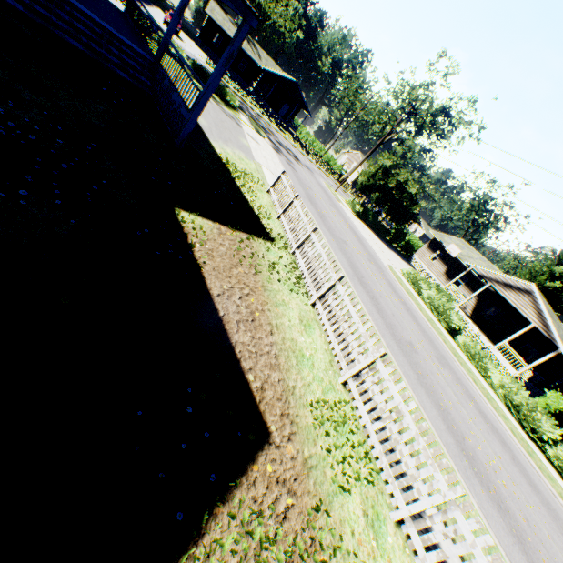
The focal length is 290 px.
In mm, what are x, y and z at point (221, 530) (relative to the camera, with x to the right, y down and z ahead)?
(-633, 2624, 3036)

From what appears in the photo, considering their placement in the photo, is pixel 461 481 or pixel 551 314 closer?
pixel 461 481

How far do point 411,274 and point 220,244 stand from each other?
21.4 meters

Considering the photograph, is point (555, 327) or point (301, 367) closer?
point (301, 367)

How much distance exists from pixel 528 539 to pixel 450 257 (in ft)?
111

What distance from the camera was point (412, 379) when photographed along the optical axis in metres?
9.91

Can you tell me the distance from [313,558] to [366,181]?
113ft

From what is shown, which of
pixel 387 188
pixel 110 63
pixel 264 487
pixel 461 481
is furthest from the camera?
pixel 387 188

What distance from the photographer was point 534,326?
25.6 metres

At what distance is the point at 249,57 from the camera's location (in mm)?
49407

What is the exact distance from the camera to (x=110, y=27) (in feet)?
35.1

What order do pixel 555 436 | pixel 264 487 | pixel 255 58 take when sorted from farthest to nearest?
pixel 255 58 > pixel 555 436 > pixel 264 487

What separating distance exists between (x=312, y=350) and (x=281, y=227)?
20.2ft

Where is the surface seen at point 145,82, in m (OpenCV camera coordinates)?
(-5.18, -7.62, 11.18)

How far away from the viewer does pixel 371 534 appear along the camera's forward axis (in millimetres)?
4311

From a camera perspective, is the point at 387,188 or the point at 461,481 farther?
the point at 387,188

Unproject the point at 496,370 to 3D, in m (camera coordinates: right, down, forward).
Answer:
(13.27, 5.51, 18.01)

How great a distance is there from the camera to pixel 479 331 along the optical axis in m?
27.7

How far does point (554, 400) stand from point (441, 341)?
1197 centimetres

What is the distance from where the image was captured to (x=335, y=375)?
6.71m

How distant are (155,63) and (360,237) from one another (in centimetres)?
1777

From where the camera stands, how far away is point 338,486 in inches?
177

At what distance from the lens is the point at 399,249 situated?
138ft
